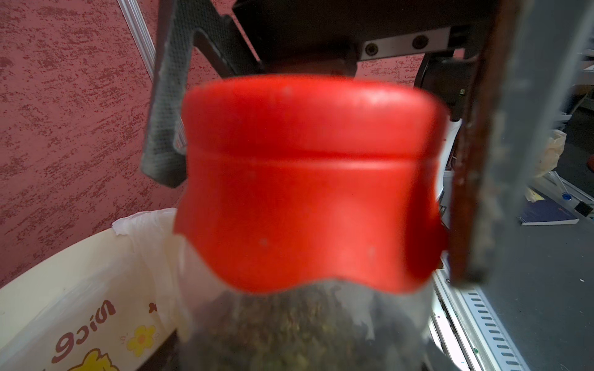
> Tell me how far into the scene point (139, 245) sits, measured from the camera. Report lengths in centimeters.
25.7
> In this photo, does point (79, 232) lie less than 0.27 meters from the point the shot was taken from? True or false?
False.
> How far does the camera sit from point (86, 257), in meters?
0.238
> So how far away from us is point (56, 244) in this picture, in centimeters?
42.2
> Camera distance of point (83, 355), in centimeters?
22.4
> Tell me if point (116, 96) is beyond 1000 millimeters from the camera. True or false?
False.
